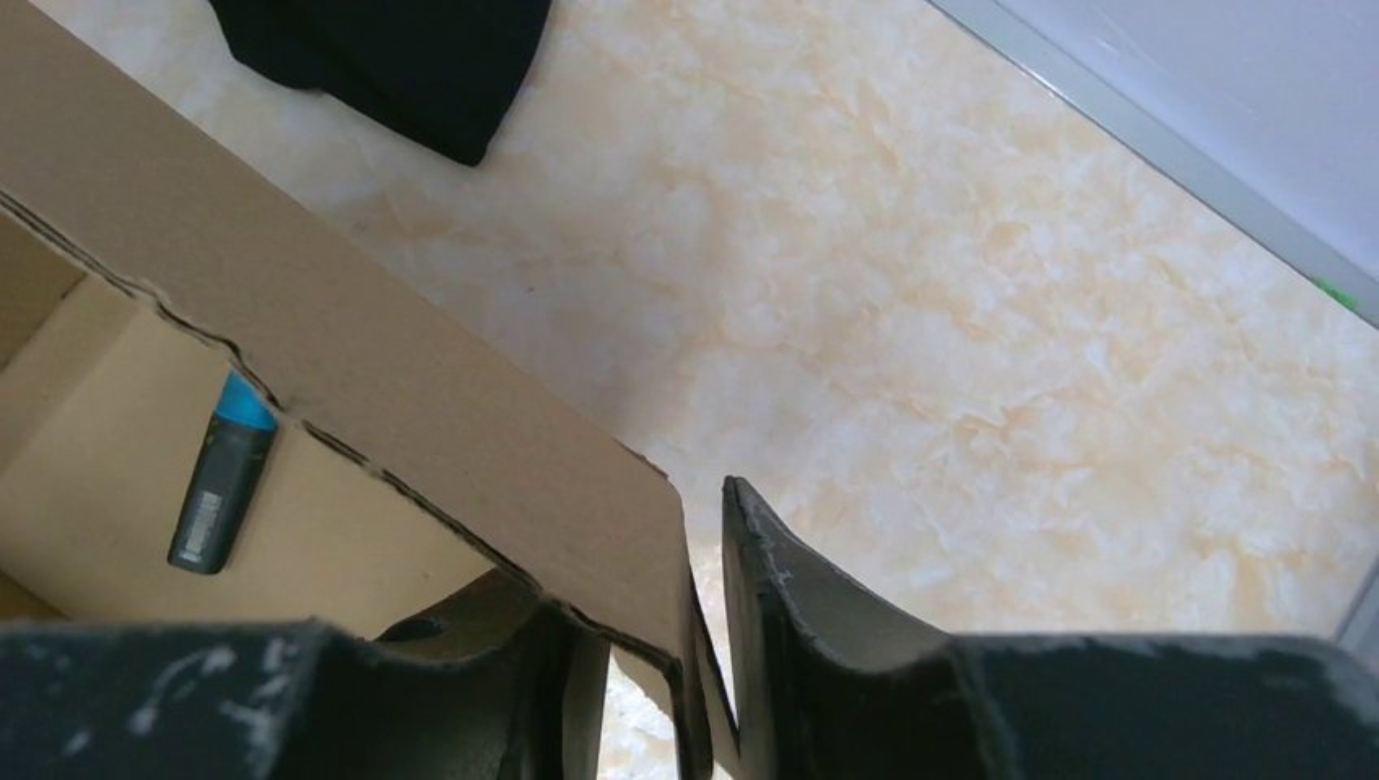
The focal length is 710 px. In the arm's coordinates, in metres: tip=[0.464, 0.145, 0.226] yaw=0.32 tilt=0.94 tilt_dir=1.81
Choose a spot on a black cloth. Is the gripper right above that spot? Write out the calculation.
Black cloth: at (423, 60)
Where the gripper would land: (633, 461)
Offset right in the image ~ -0.103 m
Offset up in the image ~ 0.191 m
Image right, in the arm's axes = (cos(yaw), sin(yaw)) = (cos(0.32), sin(0.32)) = (0.949, 0.315)
Image up, in the arm's axes = (-sin(yaw), cos(yaw)) = (-0.315, 0.949)
Move = offset right * image right + offset up * image up = -0.103 * (0.949, 0.315) + 0.191 * (-0.315, 0.949) = (-0.158, 0.149) m
Target = tip + move = (0.464, 0.145) + (-0.158, 0.149) = (0.306, 0.294) m
Length of the move = sqrt((-0.158)**2 + 0.149**2) = 0.217 m
Lined up (within 0.02 m)? 0.217 >= 0.02, so no
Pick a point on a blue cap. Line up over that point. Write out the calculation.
Blue cap: at (231, 405)
Where the gripper would land: (633, 461)
Offset right in the image ~ -0.183 m
Offset up in the image ~ 0.026 m
Image right, in the arm's axes = (cos(yaw), sin(yaw)) = (cos(0.32), sin(0.32)) = (0.949, 0.315)
Image up, in the arm's axes = (-sin(yaw), cos(yaw)) = (-0.315, 0.949)
Move = offset right * image right + offset up * image up = -0.183 * (0.949, 0.315) + 0.026 * (-0.315, 0.949) = (-0.182, -0.033) m
Target = tip + move = (0.464, 0.145) + (-0.182, -0.033) = (0.282, 0.112) m
Length of the move = sqrt((-0.182)**2 + (-0.033)**2) = 0.185 m
Lined up to begin with (within 0.02 m)? 0.185 >= 0.02, so no
